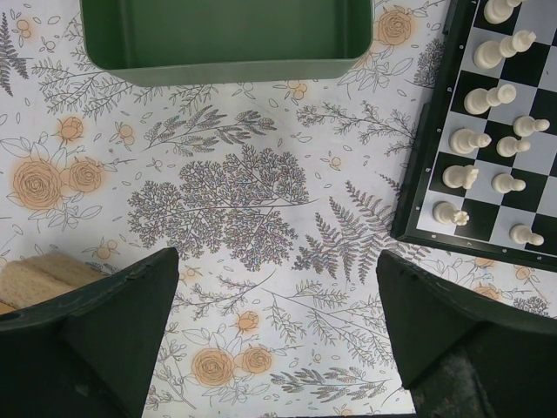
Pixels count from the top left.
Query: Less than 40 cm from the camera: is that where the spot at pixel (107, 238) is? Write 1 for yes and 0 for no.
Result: 1
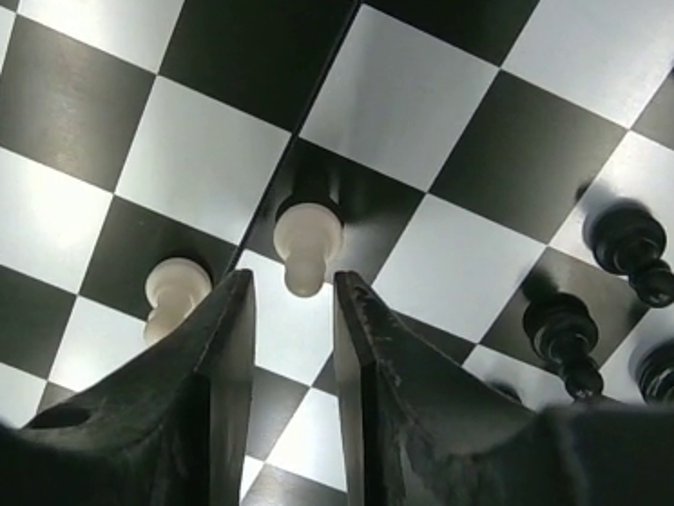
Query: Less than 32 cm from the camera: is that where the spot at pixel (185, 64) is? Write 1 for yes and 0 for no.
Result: 1
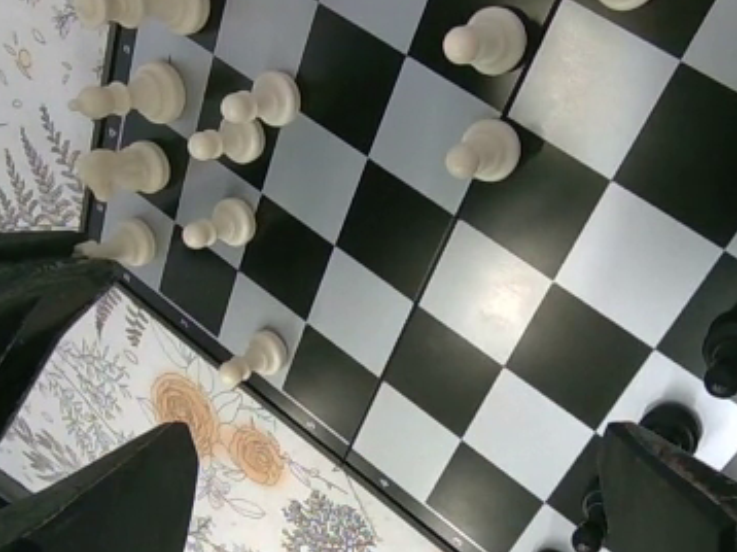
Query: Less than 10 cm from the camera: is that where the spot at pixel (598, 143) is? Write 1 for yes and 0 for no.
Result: 0
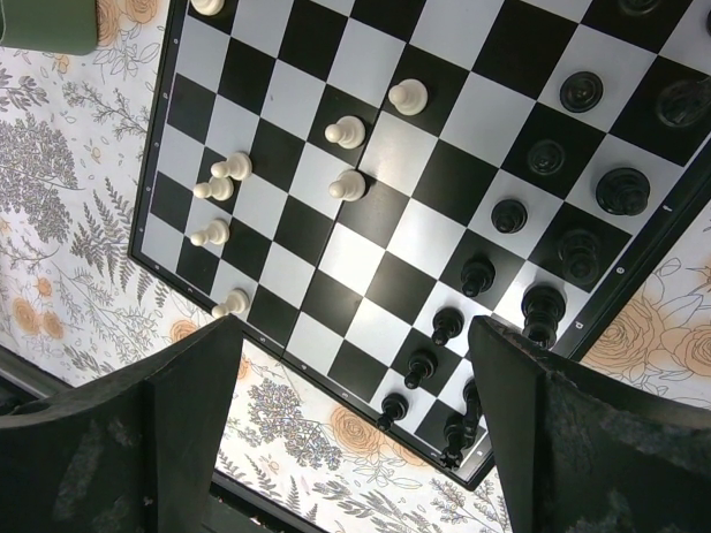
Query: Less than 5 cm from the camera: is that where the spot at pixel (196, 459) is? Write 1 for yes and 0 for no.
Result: 0
